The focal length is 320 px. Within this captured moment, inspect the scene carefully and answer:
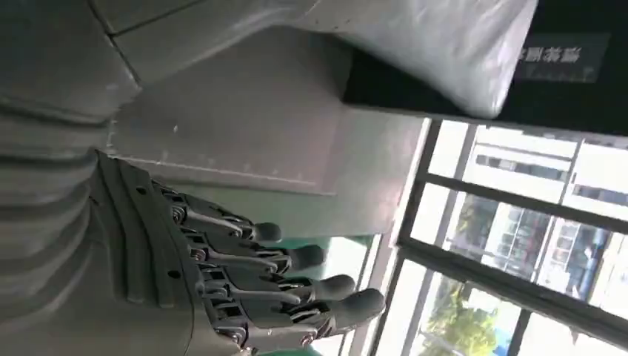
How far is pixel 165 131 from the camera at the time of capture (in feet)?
0.891

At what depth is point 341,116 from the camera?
0.456 metres

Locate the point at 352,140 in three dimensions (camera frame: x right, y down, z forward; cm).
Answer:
(5.8, -6.2, 49.4)

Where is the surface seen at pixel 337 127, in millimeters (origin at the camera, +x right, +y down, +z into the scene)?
(32, -76, 454)

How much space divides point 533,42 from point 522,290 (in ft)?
5.833

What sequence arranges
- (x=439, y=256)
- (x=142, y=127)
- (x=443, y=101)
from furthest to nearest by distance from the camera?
(x=439, y=256) → (x=443, y=101) → (x=142, y=127)

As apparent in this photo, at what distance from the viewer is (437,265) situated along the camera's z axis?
189.4cm

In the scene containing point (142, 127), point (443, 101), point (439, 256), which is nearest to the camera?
point (142, 127)

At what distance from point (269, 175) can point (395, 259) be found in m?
1.813

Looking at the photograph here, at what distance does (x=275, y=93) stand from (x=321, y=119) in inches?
3.54

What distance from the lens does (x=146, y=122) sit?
25.8cm

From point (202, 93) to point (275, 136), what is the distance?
10.2cm

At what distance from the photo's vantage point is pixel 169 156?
279mm

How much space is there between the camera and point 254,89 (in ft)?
1.084

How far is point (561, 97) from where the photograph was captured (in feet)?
0.952

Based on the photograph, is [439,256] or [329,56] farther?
[439,256]

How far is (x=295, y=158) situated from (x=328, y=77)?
4.49 inches

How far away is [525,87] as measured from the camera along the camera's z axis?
1.011ft

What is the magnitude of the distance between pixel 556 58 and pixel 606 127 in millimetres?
76

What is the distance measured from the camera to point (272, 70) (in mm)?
342

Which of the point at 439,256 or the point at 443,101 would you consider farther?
the point at 439,256

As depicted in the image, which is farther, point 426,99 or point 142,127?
point 426,99

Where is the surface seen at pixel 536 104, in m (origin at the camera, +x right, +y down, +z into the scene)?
(0.211, -0.072, 0.302)
